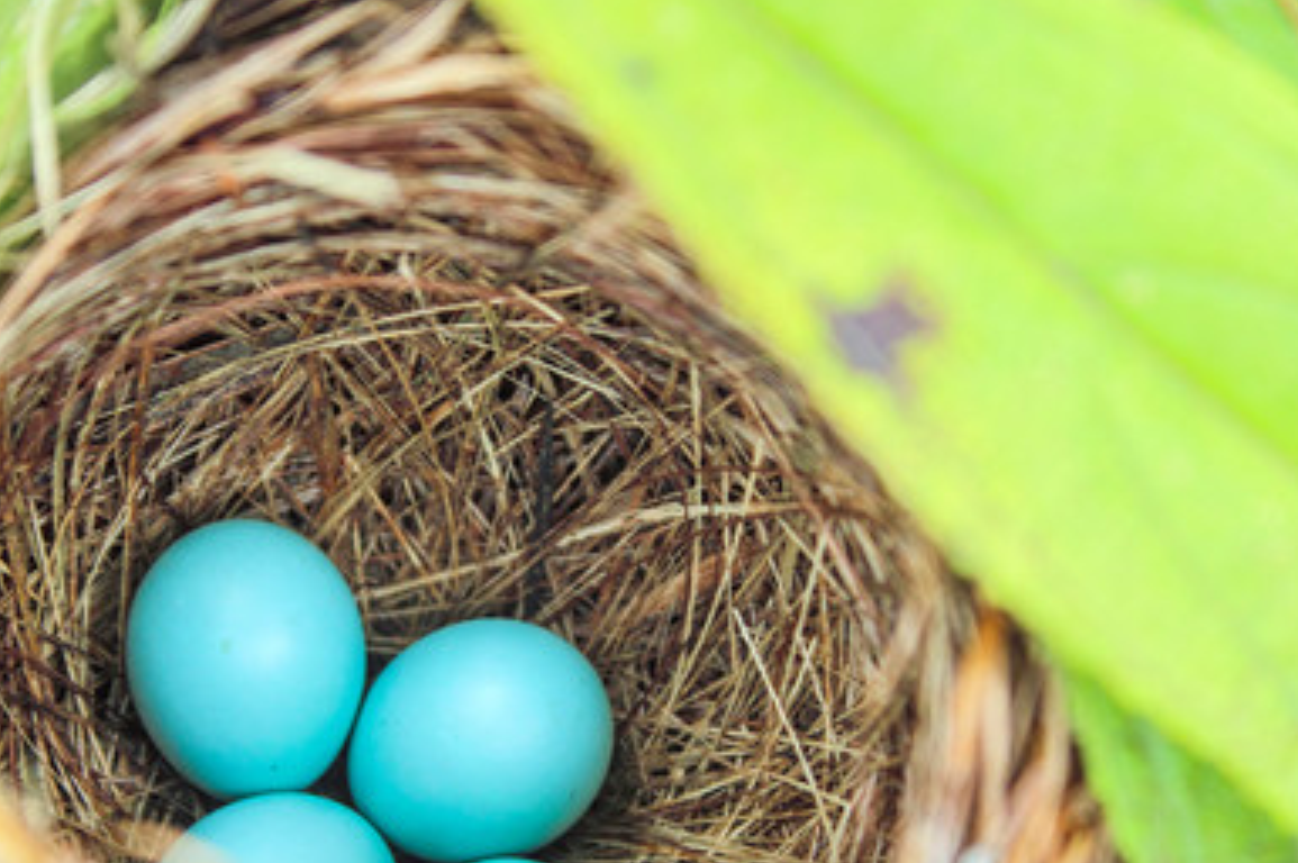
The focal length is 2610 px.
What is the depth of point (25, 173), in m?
0.182
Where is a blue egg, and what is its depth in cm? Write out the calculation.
Pixel: (247, 659)
Edges: (230, 524), (264, 790)
Apparent size = sqrt((264 - 230)^2 + (790 - 524)^2) = 268 px
Physical size ≈ 2.2 cm
Distance = focal length * physical size / apparent size = 2610 * 2.2 / 268 = 21.4 cm
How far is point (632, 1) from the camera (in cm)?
15.6
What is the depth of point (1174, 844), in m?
0.171
